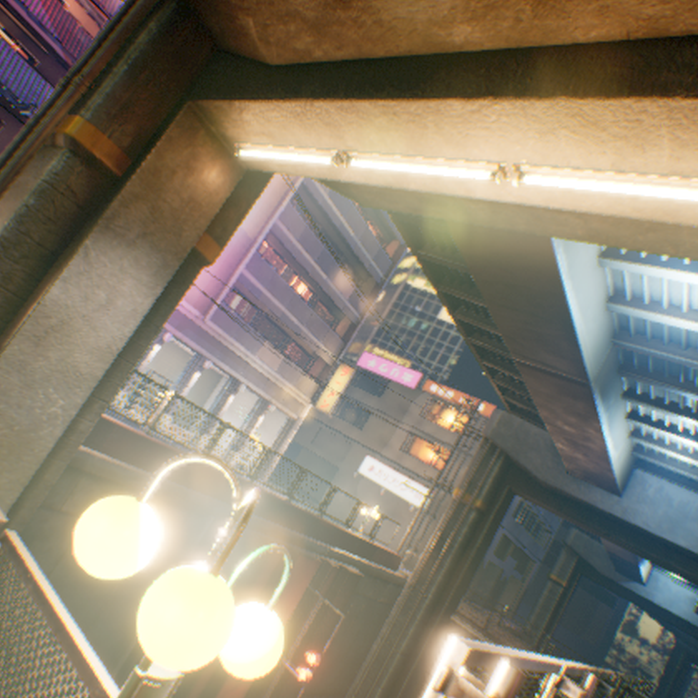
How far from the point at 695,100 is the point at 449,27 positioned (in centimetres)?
247

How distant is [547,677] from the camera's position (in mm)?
3795

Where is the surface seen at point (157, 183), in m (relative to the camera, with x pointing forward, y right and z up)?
(8.24, -3.04, 2.60)

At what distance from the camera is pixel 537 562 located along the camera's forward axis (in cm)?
4878

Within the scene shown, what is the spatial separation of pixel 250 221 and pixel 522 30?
22.3 m

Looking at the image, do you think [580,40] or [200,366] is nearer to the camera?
[580,40]

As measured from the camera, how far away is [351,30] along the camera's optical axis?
20.2 feet

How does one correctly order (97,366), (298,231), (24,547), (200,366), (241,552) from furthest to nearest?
(298,231), (200,366), (241,552), (97,366), (24,547)

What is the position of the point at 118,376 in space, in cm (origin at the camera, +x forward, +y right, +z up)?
(913, -407, -49)

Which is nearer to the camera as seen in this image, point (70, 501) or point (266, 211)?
point (70, 501)

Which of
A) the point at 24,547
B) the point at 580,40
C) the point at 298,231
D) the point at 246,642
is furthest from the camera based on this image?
the point at 298,231

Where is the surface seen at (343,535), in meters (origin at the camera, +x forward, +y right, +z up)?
(21.15, -0.30, -7.48)

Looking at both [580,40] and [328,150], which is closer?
[580,40]

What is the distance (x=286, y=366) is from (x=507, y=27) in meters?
26.6

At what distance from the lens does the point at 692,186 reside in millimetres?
4813

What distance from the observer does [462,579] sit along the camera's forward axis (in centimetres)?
2439

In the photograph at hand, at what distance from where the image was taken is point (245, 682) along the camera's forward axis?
17.4 metres

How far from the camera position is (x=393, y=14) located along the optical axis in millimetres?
5644

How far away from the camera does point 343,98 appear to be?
6297 mm

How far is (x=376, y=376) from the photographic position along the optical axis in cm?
4471

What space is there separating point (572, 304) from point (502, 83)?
6694 millimetres

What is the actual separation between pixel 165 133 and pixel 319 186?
21209mm

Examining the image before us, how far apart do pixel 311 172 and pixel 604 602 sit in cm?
8474
